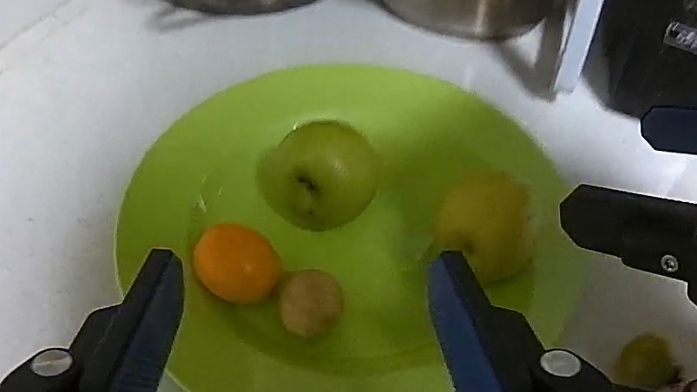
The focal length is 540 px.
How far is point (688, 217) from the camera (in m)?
0.10
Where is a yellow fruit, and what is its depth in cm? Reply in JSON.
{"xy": [486, 226], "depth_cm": 20.6}
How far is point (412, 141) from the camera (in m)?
0.30
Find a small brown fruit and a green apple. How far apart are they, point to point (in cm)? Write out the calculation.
Small brown fruit: at (310, 302), depth ≈ 20.5 cm
Green apple: at (318, 174), depth ≈ 23.1 cm
Gap across the image ≈ 4.9 cm
Depth gap = 23.1 - 20.5 = 2.6 cm
Straight-line distance = √(gap across the image² + depth gap²) = √(4.9² + 2.6²) = 5.5 cm
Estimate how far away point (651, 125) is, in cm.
16.4
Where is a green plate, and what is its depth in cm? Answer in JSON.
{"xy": [226, 387], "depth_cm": 18.5}
